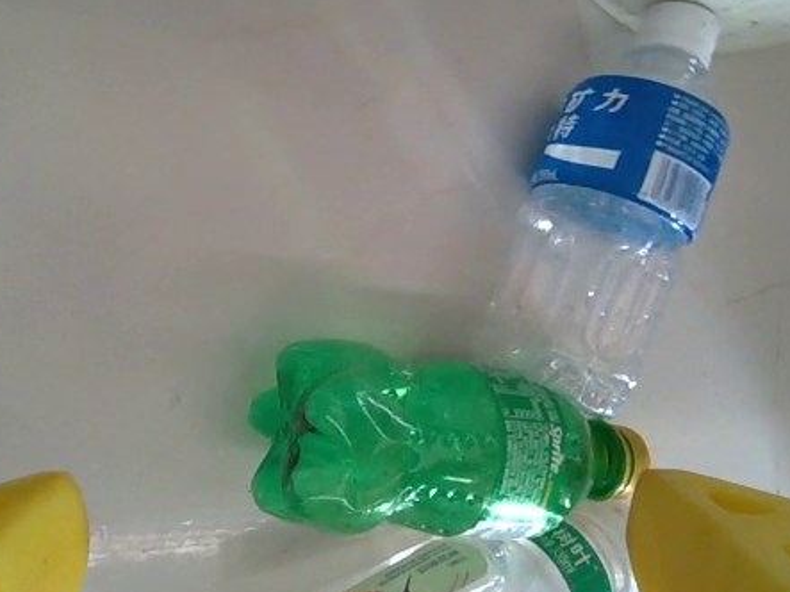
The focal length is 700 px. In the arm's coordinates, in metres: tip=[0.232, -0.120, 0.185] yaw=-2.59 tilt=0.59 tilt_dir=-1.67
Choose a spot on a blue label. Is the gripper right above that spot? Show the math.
Blue label: at (637, 148)
Spot straight below the gripper: (180, 350)
Offset right in the image ≈ 0.149 m
Offset up in the image ≈ 0.069 m
Image right, in the arm's axes = (cos(yaw), sin(yaw)) = (cos(-2.59), sin(-2.59)) = (-0.852, -0.524)
Image up, in the arm's axes = (-sin(yaw), cos(yaw)) = (0.524, -0.852)
Move = offset right × image right + offset up × image up = 0.149 × (-0.852, -0.524) + 0.069 × (0.524, -0.852) = (-0.091, -0.137) m
Goal = tip + move = (0.232, -0.120) + (-0.091, -0.137) = (0.141, -0.257) m
Distance to move = √((-0.091)² + (-0.137)²) = 0.164 m
Lined up (within 0.02 m)? 0.164 ≥ 0.02, so no
